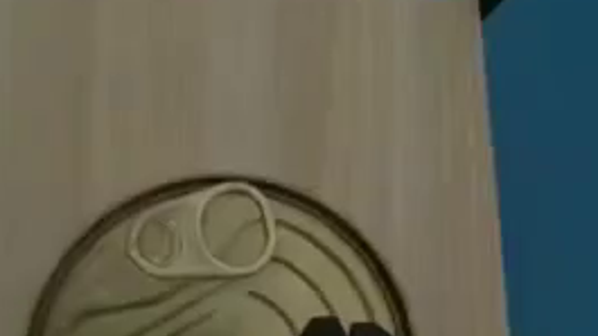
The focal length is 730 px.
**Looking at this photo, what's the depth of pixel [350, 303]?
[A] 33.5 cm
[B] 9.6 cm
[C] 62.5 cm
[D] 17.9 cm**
D

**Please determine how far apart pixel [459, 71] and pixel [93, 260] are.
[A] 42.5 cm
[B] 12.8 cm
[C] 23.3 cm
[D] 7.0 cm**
B

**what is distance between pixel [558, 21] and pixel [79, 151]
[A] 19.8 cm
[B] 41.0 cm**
A

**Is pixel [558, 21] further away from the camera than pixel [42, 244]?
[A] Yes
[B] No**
A

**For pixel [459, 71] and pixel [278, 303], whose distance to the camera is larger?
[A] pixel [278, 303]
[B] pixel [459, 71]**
B

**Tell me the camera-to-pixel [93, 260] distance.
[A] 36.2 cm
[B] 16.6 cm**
B

